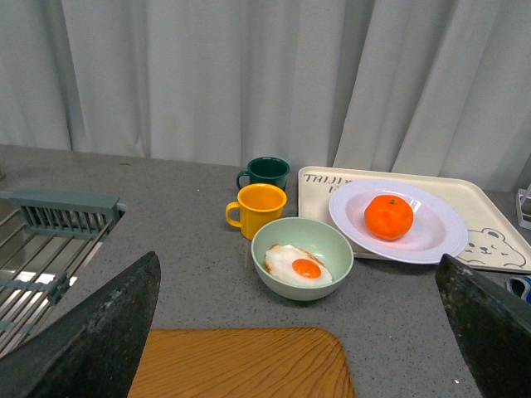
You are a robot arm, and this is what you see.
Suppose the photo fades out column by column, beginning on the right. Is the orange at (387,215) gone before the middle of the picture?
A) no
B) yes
B
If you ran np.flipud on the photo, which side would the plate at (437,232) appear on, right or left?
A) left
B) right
B
